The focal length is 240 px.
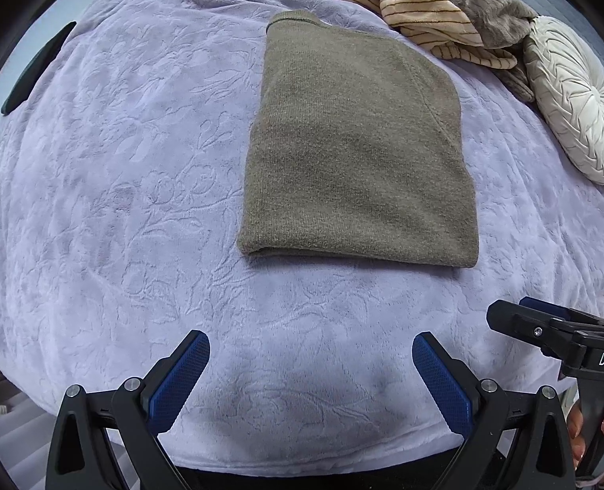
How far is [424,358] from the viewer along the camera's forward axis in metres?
0.088

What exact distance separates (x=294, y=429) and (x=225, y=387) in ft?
0.201

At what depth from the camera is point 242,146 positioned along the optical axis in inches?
7.73

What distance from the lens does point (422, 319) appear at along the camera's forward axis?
0.167 meters

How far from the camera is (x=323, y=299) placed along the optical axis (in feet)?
0.539

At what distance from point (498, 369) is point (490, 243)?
0.434 feet

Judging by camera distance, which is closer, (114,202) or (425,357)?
(425,357)

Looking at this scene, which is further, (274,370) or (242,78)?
(242,78)

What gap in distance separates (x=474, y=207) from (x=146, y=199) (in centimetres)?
30.1

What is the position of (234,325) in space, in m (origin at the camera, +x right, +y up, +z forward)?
(-0.049, -0.057, 0.163)

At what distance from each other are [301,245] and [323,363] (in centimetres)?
8.4

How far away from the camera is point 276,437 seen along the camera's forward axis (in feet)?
0.465

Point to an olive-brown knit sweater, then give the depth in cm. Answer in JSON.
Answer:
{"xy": [355, 150], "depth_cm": 17.7}

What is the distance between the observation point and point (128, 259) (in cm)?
17.4

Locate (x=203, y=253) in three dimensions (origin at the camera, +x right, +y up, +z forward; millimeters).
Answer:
(-75, -5, 175)

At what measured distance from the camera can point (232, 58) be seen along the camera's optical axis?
20.8 centimetres

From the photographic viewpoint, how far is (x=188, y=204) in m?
0.184

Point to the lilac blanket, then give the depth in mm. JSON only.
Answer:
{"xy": [129, 189], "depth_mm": 186}

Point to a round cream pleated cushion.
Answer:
[573,98]

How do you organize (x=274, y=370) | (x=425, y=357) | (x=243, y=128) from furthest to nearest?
(x=243, y=128), (x=274, y=370), (x=425, y=357)
